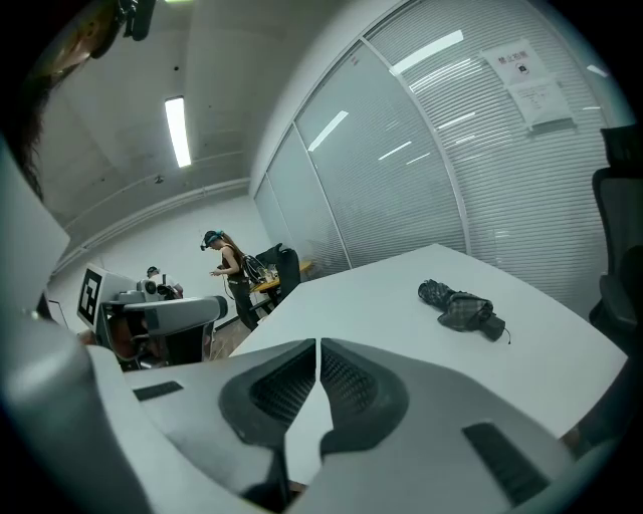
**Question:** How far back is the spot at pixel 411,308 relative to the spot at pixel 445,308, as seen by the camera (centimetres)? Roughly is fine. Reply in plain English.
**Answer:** My estimate is 9 centimeters.

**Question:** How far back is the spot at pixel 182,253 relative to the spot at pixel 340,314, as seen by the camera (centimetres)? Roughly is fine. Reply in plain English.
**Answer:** My estimate is 169 centimeters.

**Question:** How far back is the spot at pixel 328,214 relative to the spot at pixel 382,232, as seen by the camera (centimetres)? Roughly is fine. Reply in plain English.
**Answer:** My estimate is 30 centimeters.

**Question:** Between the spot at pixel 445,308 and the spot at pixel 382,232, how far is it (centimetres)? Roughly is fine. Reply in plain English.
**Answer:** Around 77 centimeters, point to point.

